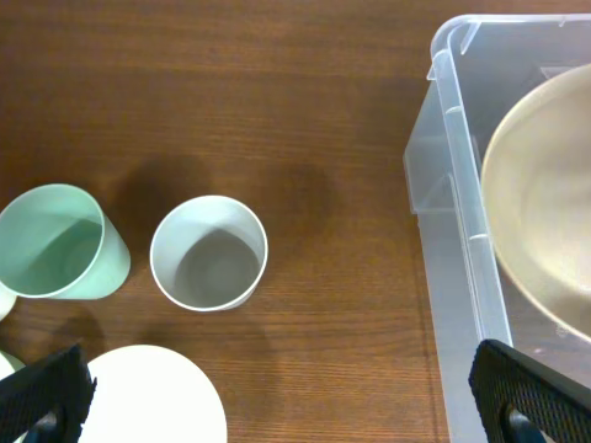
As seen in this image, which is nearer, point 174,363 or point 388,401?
point 174,363

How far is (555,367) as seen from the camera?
1.066 ft

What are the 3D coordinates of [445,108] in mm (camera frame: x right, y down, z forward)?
(96, -73, 260)

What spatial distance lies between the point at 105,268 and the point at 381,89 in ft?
1.02

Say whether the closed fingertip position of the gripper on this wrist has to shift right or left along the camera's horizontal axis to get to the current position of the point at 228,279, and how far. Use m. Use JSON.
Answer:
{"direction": "left", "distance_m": 0.054}

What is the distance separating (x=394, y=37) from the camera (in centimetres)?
43.8

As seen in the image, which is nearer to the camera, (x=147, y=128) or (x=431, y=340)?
(x=431, y=340)

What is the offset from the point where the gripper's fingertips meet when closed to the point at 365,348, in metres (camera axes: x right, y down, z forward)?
(0.059, 0.070, 0.231)

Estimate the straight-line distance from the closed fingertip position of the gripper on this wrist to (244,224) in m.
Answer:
0.20

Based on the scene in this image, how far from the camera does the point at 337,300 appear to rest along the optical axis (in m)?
0.34

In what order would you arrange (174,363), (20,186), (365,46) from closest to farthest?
(174,363)
(20,186)
(365,46)

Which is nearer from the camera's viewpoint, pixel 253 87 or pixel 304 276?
pixel 304 276

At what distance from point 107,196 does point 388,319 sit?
0.893ft

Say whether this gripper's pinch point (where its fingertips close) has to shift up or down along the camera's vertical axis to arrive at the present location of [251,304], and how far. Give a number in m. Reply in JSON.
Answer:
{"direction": "down", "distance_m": 0.036}

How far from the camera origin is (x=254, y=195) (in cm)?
36.8

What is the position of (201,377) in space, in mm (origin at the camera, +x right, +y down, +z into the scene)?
(-65, 106, 271)

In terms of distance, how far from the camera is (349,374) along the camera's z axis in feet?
1.05

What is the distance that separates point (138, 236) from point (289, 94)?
204mm

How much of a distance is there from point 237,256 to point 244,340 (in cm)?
7.0

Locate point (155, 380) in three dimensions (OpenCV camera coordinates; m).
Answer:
(-0.103, 0.118, 0.291)

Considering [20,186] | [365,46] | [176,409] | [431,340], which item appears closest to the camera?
[176,409]

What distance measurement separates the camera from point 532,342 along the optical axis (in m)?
0.33

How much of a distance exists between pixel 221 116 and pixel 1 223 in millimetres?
211

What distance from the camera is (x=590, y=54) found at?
293mm

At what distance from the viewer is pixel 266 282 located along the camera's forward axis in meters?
0.34

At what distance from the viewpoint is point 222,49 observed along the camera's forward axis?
1.389 feet

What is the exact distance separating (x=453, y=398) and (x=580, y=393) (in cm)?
26.4
